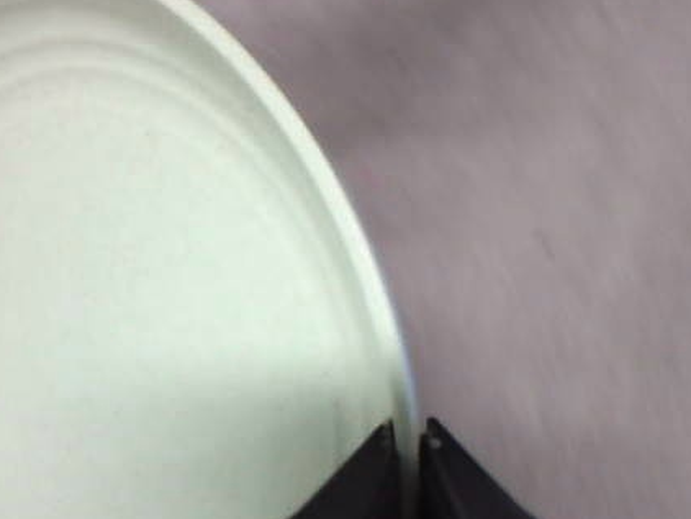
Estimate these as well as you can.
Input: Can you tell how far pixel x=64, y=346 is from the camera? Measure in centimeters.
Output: 17.8
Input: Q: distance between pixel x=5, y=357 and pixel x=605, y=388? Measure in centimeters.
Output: 24.7
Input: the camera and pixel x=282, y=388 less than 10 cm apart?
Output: No
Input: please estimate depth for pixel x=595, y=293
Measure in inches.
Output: 13.9
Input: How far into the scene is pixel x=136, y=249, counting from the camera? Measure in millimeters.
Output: 166
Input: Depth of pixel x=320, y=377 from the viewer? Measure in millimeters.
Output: 151
